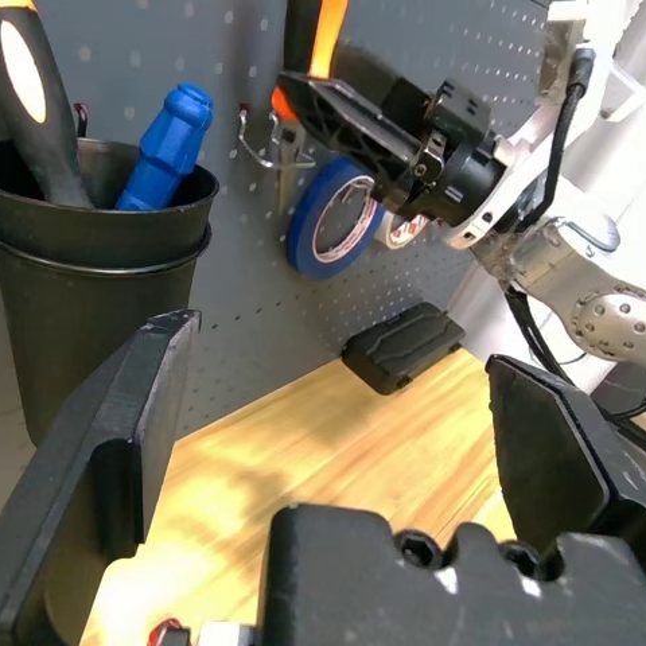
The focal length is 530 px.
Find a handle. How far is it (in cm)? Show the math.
Location: (16, 63)
Opposite edges: (0, 113), (65, 92)
Span in pixels = sqrt((65 - 0)^2 + (113 - 92)^2) = 68 px
Real span: about 2.3 cm
Distance = focal length * real span / span in pixels = 530 * 2.3 / 68 = 17.9 cm
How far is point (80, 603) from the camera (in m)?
0.074
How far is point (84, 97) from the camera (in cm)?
23.4
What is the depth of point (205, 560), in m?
0.417
